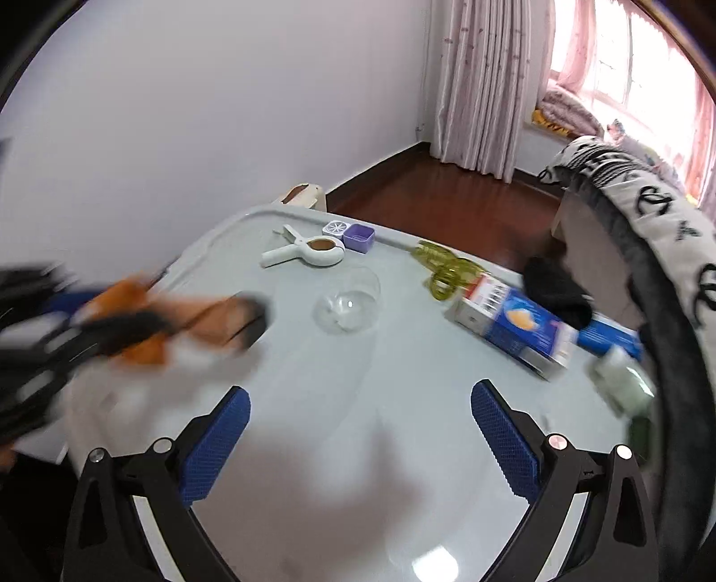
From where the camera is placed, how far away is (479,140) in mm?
1350

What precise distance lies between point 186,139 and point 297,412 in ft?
1.995

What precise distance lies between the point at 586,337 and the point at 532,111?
5.696 feet

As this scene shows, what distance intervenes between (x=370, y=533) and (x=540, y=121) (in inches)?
77.78

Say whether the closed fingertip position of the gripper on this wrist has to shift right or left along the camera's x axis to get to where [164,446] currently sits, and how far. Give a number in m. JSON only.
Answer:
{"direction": "left", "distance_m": 0.061}

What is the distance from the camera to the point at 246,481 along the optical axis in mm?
156

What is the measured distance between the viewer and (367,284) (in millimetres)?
287

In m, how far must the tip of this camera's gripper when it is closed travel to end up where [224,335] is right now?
0.084

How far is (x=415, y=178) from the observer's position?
1.424 meters

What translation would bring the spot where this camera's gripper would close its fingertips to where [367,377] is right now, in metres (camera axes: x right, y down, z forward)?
(0.004, 0.017, 0.089)

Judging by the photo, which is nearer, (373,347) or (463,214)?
(373,347)

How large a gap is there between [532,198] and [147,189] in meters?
1.842

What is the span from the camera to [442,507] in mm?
147

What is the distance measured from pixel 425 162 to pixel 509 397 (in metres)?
1.811

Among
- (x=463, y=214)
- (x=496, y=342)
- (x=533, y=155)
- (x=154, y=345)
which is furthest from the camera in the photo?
(x=533, y=155)

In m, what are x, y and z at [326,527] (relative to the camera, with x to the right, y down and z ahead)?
(-0.022, 0.142, 0.139)

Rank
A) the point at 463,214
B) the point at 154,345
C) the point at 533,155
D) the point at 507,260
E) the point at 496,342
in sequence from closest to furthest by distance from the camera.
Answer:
the point at 154,345, the point at 496,342, the point at 507,260, the point at 463,214, the point at 533,155

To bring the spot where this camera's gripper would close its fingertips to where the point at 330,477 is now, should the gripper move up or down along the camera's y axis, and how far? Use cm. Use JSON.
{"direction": "down", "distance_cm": 7.8}

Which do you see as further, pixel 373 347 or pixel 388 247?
pixel 388 247

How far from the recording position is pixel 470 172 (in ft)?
5.124

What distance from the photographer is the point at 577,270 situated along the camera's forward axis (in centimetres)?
68.5

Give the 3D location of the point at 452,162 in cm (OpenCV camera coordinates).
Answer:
(60.4, -98.4, 156.3)

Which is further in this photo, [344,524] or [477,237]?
[477,237]

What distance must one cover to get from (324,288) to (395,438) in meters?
0.164

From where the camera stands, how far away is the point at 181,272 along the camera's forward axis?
0.294m

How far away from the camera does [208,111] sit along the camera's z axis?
43.0cm

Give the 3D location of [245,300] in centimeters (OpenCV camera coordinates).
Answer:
(-7.1, -0.7, 15.9)
